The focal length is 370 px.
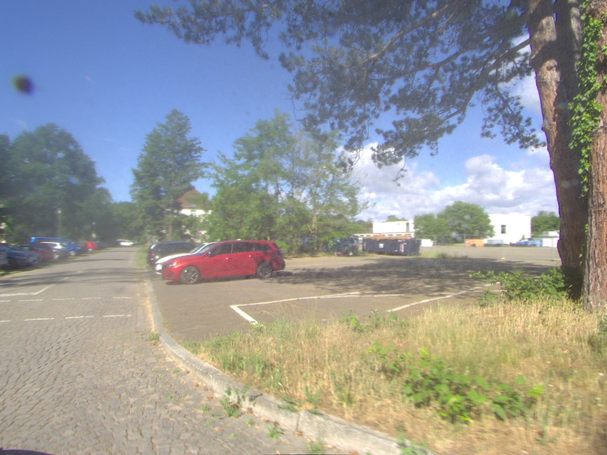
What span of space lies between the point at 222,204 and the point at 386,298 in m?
17.5

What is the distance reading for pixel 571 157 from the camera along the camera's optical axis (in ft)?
22.8

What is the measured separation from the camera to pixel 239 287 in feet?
38.4

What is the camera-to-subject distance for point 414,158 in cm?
1234

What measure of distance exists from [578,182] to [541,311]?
2.59 metres

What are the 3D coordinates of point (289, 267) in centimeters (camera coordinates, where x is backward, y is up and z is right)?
(-1873, -193, -69)

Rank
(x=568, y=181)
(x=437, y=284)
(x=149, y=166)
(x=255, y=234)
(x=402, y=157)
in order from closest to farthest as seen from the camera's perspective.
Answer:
(x=568, y=181) → (x=437, y=284) → (x=402, y=157) → (x=255, y=234) → (x=149, y=166)

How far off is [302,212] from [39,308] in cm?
1876

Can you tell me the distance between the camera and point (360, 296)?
9322mm

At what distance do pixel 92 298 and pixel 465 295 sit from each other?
960 centimetres

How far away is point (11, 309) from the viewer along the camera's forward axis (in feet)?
26.3

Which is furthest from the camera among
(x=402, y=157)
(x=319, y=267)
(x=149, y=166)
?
(x=149, y=166)

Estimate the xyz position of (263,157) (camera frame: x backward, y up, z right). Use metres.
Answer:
(-26.46, 4.78, -2.84)

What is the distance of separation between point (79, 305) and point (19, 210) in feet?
257

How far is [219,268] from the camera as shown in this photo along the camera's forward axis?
13.4m

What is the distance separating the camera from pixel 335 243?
94.7 feet

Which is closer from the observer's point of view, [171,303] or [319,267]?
[171,303]

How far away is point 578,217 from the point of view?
274 inches

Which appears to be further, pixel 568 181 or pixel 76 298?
pixel 76 298

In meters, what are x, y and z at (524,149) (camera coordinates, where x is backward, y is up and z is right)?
(-13.23, 2.65, 7.84)

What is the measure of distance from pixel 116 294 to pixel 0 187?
79888 millimetres

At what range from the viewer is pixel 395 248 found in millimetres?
35595

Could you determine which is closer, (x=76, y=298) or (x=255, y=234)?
(x=76, y=298)
